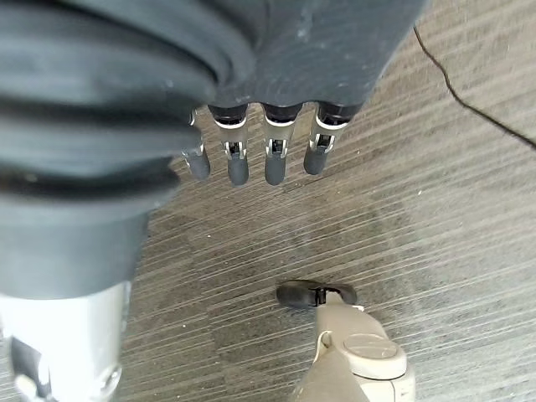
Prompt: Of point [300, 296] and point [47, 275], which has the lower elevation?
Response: Point [300, 296]

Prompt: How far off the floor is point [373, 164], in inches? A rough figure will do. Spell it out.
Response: Zero inches

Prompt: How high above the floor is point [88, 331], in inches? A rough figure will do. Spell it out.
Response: Twenty-three inches

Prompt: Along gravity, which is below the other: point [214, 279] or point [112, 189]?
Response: Point [214, 279]

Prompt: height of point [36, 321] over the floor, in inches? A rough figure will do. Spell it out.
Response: Twenty-three inches

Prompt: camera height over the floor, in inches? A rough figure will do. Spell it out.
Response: Twenty-five inches

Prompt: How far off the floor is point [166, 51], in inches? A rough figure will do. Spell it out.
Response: Twenty-three inches

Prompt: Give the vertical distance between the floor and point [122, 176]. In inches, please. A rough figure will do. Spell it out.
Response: Twenty-three inches

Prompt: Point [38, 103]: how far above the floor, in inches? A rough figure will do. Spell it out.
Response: Twenty-four inches

